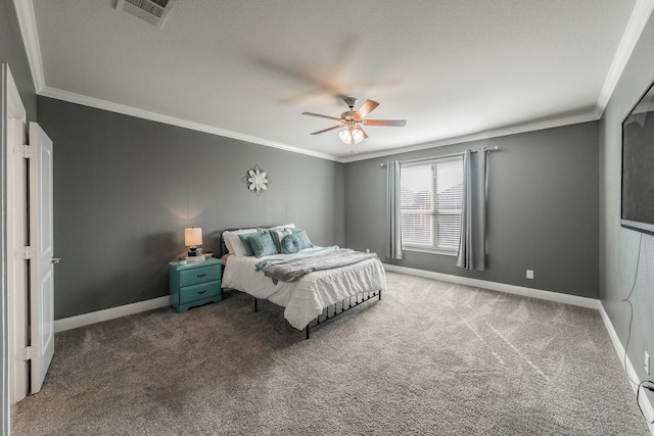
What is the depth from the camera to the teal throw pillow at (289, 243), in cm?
412.9
